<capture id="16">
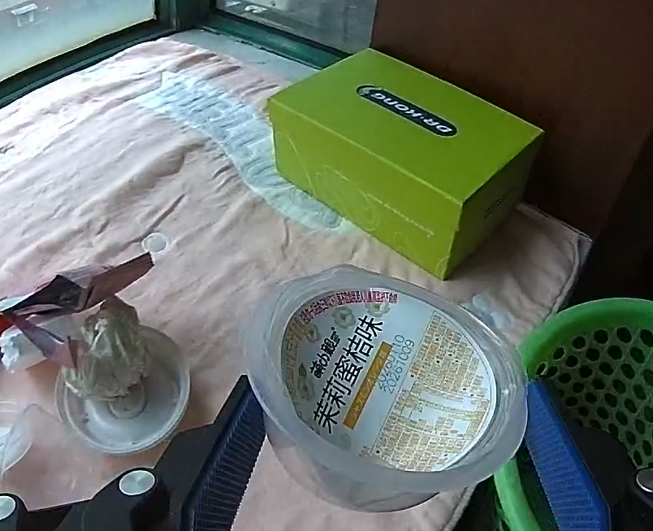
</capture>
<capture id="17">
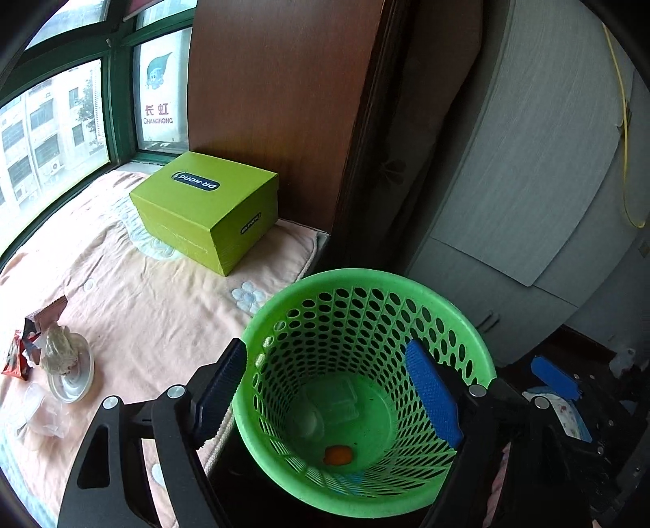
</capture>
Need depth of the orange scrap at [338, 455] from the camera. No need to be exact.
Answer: The photo places the orange scrap at [338, 455] at a depth of 33 centimetres.
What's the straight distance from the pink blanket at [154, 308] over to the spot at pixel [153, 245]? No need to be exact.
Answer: Straight-line distance, the pink blanket at [154, 308] to the spot at pixel [153, 245]: 13 centimetres.
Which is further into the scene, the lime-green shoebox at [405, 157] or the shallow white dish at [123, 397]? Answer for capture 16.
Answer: Between the lime-green shoebox at [405, 157] and the shallow white dish at [123, 397], the more distant from the lens is the lime-green shoebox.
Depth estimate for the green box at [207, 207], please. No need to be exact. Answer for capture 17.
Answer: From the lens, the green box at [207, 207] is about 27 centimetres away.
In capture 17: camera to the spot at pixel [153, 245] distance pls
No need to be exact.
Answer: From where the picture was taken, the spot at pixel [153, 245] is about 34 centimetres away.
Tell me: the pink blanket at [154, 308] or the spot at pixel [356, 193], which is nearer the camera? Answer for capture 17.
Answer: Between the pink blanket at [154, 308] and the spot at pixel [356, 193], the one closer to the camera is the pink blanket at [154, 308].
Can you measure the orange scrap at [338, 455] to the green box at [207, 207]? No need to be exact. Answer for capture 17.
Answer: The vector from the orange scrap at [338, 455] to the green box at [207, 207] has a length of 42 centimetres.
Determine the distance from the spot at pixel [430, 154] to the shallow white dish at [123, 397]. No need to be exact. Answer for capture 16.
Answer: The 3D distance between the spot at pixel [430, 154] and the shallow white dish at [123, 397] comes to 28 centimetres.
